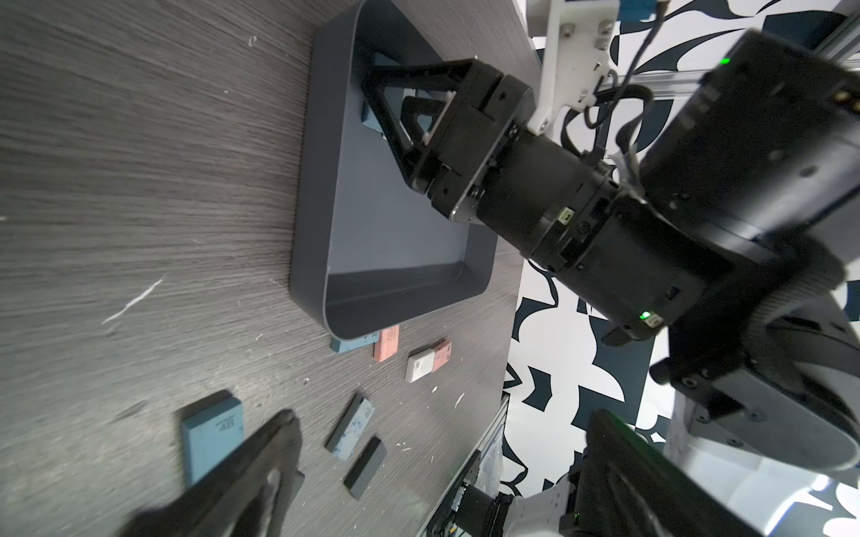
(1) What translation, sideways and vertical only, points the jaws at the blue eraser at pixel column 213, row 429?
Solution: 11.6 cm to the left; 5.6 cm down
(2) What translation, sideways and vertical only, points the jaws at the dark grey eraser at pixel column 368, row 463?
Solution: 6.6 cm to the left; 20.4 cm down
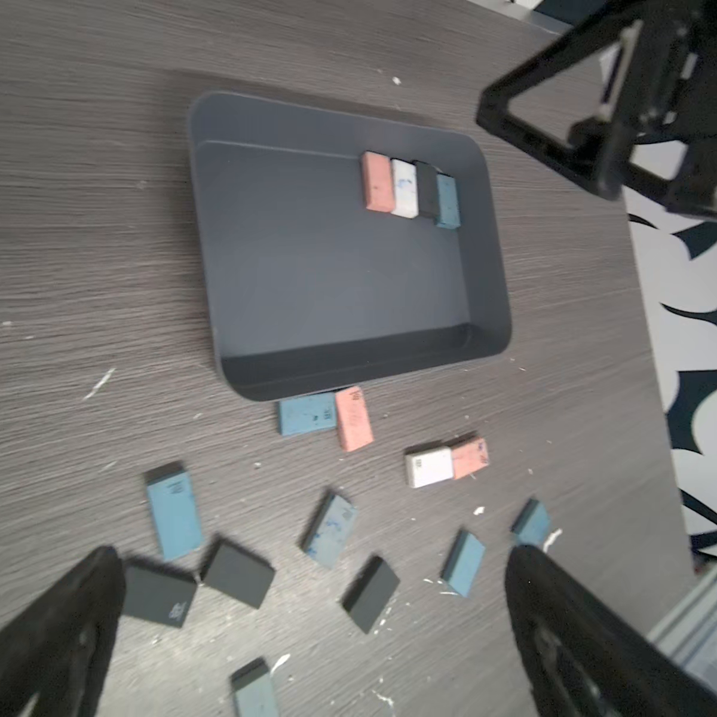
(3) What translation, sideways and vertical only, points the jaws at the white eraser at pixel column 406, row 207?
Solution: 8.8 cm to the right; 3.0 cm up
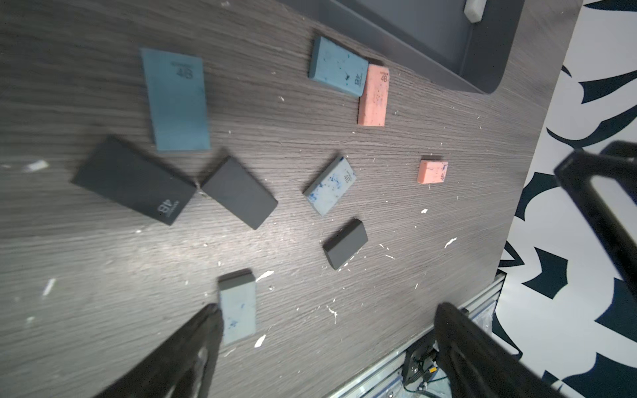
(4) What translation, sideways and vertical only, points the jaws at the black eraser at pixel column 118, row 173?
Solution: 10.0 cm to the left; 4.7 cm up
